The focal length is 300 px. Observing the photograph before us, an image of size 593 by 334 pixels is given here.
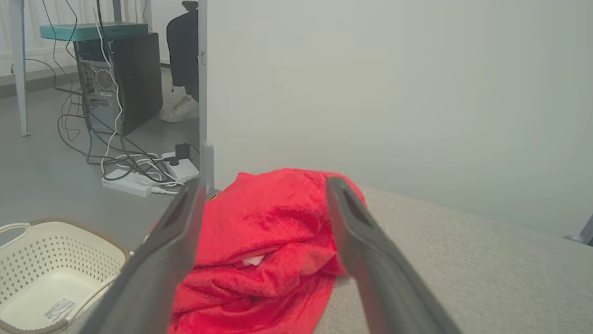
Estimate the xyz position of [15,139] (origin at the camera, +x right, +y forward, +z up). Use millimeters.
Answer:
(-1279, 1234, 126)

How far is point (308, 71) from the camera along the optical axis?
0.74m

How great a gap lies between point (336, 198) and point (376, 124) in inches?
26.82

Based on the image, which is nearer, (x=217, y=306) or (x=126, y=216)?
(x=217, y=306)

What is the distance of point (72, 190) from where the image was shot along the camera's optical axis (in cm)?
98.5

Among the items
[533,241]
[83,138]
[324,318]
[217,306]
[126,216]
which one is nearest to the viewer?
[217,306]

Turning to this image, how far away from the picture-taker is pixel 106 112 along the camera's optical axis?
1.25 metres

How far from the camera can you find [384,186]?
79.2 cm

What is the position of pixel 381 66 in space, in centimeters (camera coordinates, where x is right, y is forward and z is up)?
(19.0, 69.1, 22.7)

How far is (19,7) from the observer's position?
103.8 centimetres

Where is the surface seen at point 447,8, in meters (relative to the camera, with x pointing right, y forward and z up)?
(0.301, 0.615, 0.318)

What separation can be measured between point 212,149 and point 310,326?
742mm

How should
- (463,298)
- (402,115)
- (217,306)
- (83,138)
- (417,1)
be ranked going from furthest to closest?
(83,138) → (402,115) → (417,1) → (463,298) → (217,306)

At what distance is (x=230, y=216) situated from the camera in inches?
10.63

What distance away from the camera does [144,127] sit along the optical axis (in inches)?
62.14

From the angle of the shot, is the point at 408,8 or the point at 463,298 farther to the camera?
the point at 408,8

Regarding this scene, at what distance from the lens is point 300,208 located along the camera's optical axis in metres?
0.28

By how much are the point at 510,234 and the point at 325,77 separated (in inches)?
19.13

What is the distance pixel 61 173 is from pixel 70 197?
186mm

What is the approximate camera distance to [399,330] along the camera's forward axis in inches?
2.30

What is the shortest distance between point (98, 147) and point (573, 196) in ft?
5.26

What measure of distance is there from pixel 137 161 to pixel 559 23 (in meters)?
1.33

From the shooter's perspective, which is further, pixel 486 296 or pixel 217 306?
pixel 486 296
